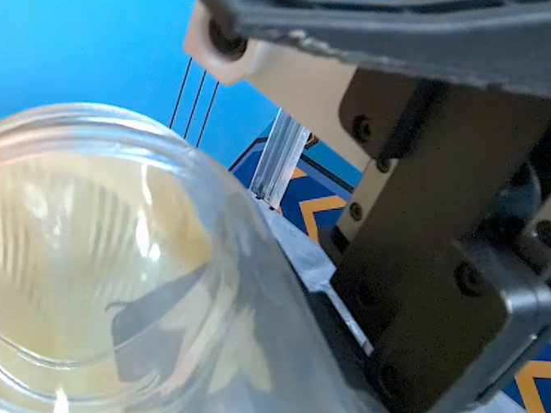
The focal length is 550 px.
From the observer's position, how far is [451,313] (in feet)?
0.532

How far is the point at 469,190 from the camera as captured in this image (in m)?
0.163

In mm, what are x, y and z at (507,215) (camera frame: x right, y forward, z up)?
(53, 164, 0)

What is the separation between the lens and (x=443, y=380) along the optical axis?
0.165 metres

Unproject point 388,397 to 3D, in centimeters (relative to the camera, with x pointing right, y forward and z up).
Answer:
(2.7, 18.1, -4.8)

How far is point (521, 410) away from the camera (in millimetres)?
795

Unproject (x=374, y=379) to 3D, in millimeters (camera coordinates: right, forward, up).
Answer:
(24, 185, -45)

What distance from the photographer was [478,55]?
0.332 ft

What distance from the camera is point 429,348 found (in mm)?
168

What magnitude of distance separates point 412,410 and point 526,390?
751mm

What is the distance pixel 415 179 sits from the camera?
176 mm

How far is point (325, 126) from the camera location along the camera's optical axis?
0.189 metres

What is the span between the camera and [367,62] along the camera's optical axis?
97 millimetres
